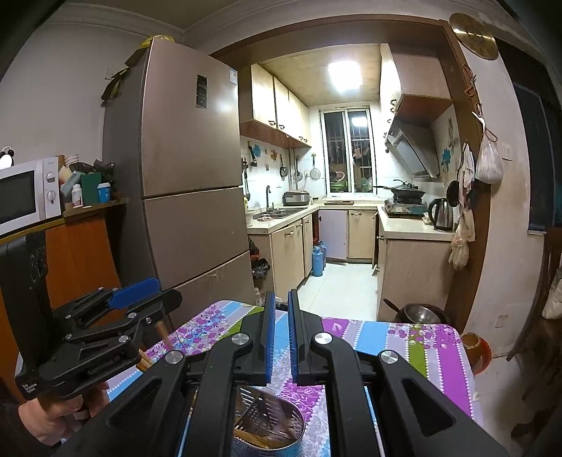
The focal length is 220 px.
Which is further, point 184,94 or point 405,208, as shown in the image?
point 405,208

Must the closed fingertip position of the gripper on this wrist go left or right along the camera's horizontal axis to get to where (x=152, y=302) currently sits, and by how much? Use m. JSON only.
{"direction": "left", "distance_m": 0.100}

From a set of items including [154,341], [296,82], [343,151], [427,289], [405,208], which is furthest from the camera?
[343,151]

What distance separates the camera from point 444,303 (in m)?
1.15

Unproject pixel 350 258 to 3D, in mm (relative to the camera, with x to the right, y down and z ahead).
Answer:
(963, 265, 2844)

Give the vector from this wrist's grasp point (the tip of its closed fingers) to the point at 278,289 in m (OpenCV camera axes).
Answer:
(-0.013, 0.369, 1.609)

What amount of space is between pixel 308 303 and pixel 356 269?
97.1cm

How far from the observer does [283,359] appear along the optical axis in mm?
433

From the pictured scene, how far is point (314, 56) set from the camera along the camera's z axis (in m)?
1.45

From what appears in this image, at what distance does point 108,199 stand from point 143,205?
8.41 inches

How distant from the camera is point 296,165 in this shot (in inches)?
125.72

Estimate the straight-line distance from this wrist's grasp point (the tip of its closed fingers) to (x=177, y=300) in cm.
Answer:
9.4

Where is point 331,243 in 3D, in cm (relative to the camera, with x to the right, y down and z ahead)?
(69.5, 4.9, 286.7)

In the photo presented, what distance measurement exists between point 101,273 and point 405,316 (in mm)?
1575

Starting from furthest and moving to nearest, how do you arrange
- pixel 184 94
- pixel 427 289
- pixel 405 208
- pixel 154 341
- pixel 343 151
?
pixel 343 151 > pixel 405 208 > pixel 427 289 > pixel 154 341 > pixel 184 94

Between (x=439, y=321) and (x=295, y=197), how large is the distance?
2.35 meters

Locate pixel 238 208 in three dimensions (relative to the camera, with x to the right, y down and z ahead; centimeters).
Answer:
(-20.8, -15.4, 107.8)

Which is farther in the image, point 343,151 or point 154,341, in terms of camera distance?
point 343,151

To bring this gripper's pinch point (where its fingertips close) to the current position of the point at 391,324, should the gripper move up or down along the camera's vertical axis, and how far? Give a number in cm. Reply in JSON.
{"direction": "down", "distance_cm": 19.5}

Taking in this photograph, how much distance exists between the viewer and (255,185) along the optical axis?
7.774ft

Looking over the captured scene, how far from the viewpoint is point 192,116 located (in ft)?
2.42

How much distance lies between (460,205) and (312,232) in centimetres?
179.8

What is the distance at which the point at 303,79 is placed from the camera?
198.1cm

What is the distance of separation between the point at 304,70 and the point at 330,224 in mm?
1928

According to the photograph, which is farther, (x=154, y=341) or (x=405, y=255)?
(x=405, y=255)

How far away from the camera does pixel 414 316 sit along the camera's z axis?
44.14 inches

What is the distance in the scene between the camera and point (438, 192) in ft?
4.73
